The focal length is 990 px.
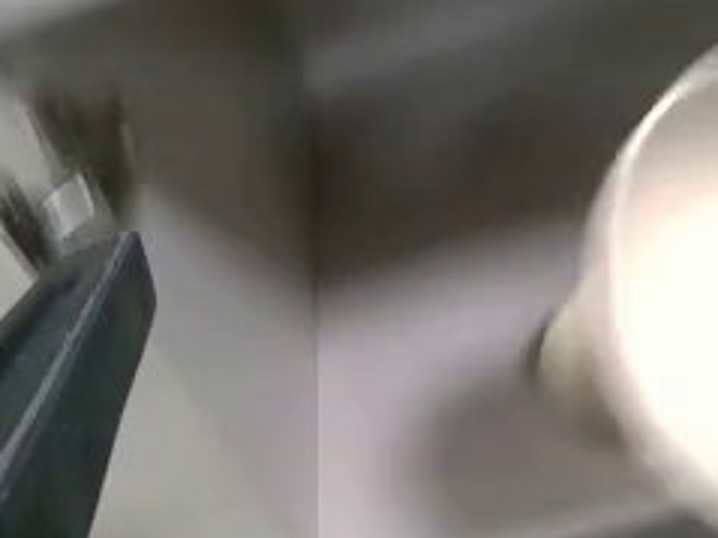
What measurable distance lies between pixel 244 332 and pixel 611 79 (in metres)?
0.347

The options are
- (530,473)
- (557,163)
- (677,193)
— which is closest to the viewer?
(677,193)

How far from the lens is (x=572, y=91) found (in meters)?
0.671

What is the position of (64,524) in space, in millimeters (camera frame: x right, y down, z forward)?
(-29, 26, 100)

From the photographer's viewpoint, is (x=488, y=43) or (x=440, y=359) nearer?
(x=440, y=359)

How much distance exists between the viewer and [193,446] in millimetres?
365

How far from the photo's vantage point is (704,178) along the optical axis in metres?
0.319

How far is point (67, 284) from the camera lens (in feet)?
0.374

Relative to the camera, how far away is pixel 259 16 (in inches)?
26.72

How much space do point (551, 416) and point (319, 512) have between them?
0.408ft

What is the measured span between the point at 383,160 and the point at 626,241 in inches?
14.72

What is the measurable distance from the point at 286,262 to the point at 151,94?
14.9 cm

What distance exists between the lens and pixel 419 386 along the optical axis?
0.525m

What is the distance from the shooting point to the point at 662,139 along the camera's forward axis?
0.304 meters

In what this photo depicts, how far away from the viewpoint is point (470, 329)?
1.780ft

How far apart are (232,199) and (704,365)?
0.266 metres

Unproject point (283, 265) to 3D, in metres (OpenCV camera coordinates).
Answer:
(-0.040, -0.001, 0.549)

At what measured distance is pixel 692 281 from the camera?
0.318 metres

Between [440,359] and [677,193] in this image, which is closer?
[677,193]

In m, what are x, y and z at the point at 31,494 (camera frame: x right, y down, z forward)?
(-0.030, 0.021, 0.092)

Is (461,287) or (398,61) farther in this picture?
(398,61)

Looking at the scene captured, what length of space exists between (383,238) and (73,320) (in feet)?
1.678

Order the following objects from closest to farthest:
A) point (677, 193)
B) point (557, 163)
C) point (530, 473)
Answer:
1. point (677, 193)
2. point (530, 473)
3. point (557, 163)
